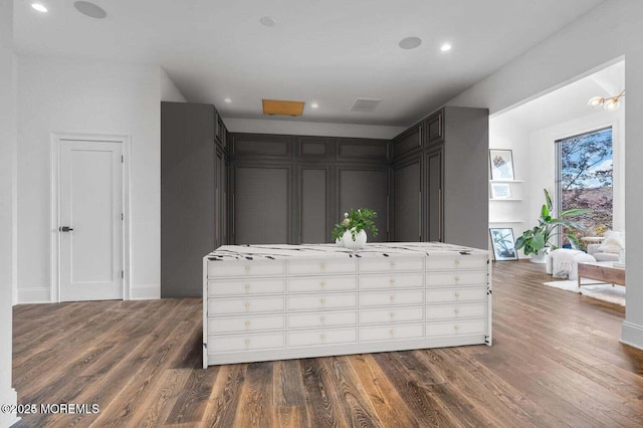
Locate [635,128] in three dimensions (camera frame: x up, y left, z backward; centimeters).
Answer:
(71, -258, -254)

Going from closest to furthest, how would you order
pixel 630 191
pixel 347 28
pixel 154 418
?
1. pixel 154 418
2. pixel 630 191
3. pixel 347 28

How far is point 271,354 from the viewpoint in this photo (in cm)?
231

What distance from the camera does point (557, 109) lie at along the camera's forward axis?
638 cm

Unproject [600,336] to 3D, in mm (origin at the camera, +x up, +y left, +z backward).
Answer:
(-1085, -2479, -2748)

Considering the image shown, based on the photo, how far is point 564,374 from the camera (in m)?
2.10

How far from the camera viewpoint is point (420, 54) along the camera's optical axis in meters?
3.73

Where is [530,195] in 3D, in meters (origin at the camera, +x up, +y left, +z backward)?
(0.44, -4.98, -7.35)

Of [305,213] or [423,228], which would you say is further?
[305,213]

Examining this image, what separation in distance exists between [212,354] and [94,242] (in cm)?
283

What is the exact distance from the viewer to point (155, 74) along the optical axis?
406cm

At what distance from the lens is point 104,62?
3945mm

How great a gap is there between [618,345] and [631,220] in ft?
3.40

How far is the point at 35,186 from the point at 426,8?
4.90 meters

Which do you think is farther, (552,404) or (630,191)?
(630,191)

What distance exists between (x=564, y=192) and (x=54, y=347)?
884 centimetres

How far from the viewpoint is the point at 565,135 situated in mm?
6602

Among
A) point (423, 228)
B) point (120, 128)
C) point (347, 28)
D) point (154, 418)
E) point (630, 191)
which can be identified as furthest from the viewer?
point (423, 228)

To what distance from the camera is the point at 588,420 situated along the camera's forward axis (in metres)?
1.63

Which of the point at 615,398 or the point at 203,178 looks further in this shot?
the point at 203,178

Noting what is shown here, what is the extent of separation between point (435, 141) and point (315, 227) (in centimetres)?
258

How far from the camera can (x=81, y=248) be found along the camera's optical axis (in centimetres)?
395

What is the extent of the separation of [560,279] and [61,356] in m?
6.56
